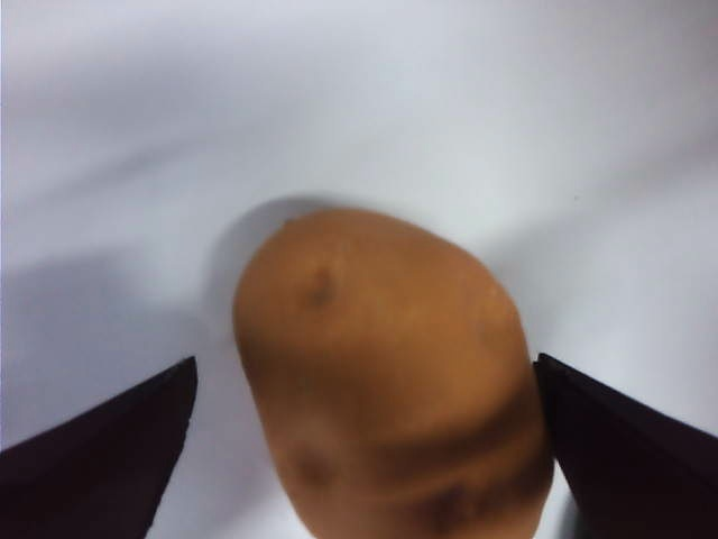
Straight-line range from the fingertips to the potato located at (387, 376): 3.2 cm.
